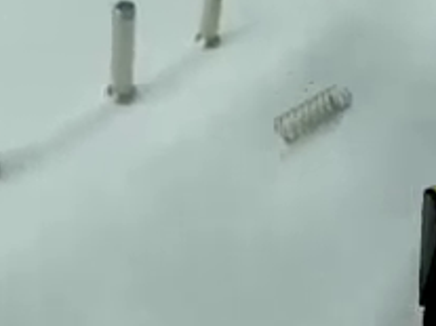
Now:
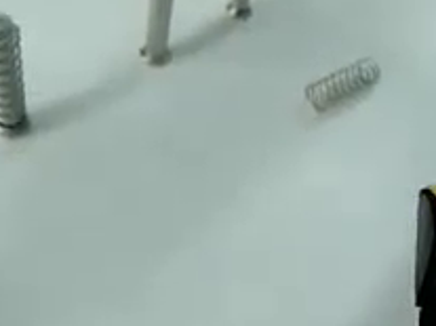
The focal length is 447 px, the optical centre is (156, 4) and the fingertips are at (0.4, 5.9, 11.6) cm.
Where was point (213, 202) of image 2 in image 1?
[182, 243]
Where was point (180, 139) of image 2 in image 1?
[147, 181]
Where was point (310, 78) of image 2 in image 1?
[279, 110]
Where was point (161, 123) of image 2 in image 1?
[128, 164]
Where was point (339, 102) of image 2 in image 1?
[310, 131]
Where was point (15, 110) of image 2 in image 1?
out of view
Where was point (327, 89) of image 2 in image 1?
[296, 120]
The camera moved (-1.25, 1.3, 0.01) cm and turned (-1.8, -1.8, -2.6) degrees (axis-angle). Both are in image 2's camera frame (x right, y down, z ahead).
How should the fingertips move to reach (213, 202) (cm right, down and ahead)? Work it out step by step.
Same point in image 1: (182, 243)
Lens distortion: too large to triangulate
Depth ≈ 17.1 cm
Right of the camera ≈ 2.4 cm
Down from the camera ≈ 8.2 cm
Offset = (right, down, depth) - fingertips = (2.4, 8.2, 17.1) - (0.4, 5.9, 11.6) = (2.0, 2.3, 5.5) cm
Between the fingers? no
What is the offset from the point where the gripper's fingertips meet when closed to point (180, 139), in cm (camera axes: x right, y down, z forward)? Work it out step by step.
Same point in image 1: (147, 181)
Lens distortion: noticeable, but triangulation still works here
Corrected for the turn = (147, 181) rotated by (1.8, 1.8, 2.6) degrees = (153, 165)
Disparity in x = 153 - 180 = -27 px
Pixels from centre = 153 - 156 = -3 px
Depth = (focal length * move right - pixels from centre * move ahead) / disparity = (447 * (-1.25) - (-3) * 0.01) / (-27) = (-558.75 - (-0.03)) / (-27) = -558.72 / (-27) = 20.7 cm
Right of the camera ≈ 1.1 cm
Down from the camera ≈ 6.5 cm
Offset = (right, down, depth) - fingertips = (1.1, 6.5, 20.7) - (0.4, 5.9, 11.6) = (0.7, 0.6, 9.1) cm
Between the fingers? no
